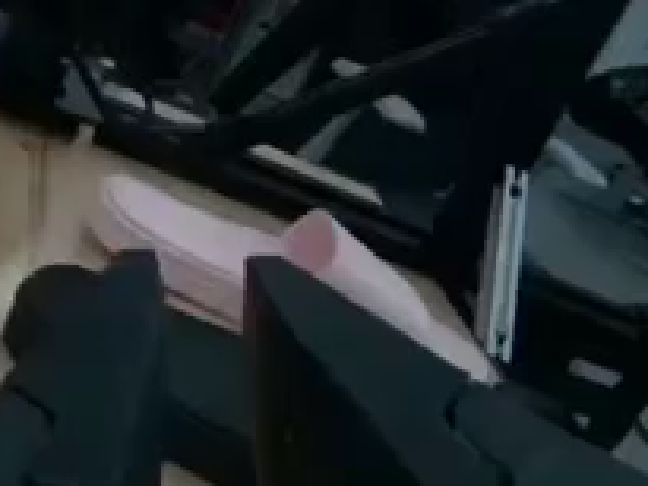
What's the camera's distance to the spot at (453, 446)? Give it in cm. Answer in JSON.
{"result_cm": 7.0}
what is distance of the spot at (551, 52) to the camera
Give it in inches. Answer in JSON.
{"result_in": 31.2}
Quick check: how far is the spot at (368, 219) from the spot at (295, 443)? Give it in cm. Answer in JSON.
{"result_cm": 78.2}
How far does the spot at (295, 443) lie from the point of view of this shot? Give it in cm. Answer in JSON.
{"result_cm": 8.9}
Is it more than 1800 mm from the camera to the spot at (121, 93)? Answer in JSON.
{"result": false}
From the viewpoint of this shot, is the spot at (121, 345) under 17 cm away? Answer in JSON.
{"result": true}
